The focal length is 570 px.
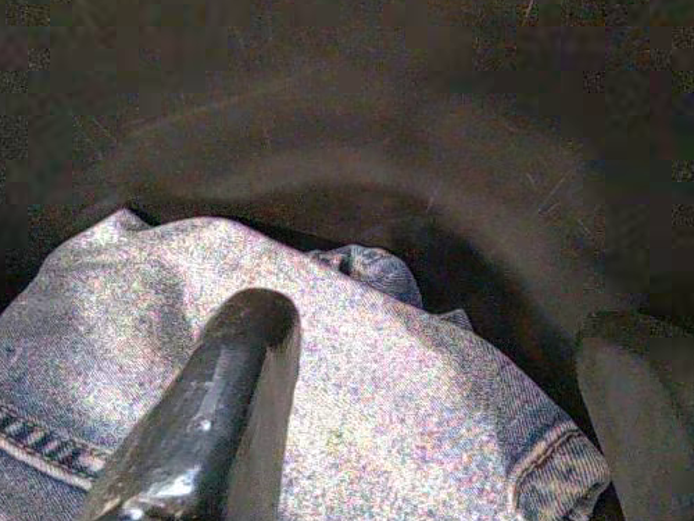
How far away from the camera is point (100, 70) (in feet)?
0.540

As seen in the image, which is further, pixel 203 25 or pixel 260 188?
pixel 260 188

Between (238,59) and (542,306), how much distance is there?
0.335 ft

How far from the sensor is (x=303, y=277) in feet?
0.630

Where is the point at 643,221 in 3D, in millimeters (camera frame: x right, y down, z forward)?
(54, -7, 100)

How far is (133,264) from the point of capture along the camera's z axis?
0.717 ft

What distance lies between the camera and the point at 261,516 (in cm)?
7.1

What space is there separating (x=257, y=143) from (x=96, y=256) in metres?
0.087

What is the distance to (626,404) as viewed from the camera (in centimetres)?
8.3

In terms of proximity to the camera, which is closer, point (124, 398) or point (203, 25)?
point (203, 25)

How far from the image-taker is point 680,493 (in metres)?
0.067

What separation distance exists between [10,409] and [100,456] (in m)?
0.036

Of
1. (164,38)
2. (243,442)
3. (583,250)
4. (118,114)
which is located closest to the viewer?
(243,442)

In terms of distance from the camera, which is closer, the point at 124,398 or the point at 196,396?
the point at 196,396

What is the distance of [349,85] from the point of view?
0.460ft

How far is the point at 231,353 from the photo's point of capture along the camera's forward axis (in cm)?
7.4

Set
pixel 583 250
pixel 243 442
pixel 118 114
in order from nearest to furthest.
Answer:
pixel 243 442 < pixel 583 250 < pixel 118 114

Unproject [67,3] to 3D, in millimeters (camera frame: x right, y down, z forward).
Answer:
(-68, -62, 143)

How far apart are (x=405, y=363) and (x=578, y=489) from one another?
0.058 m

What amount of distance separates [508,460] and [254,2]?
0.423 ft

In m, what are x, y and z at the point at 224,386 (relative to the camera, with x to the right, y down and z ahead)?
(-0.015, 0.015, 0.068)

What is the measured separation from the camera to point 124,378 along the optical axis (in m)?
0.190

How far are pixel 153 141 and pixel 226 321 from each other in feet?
0.408
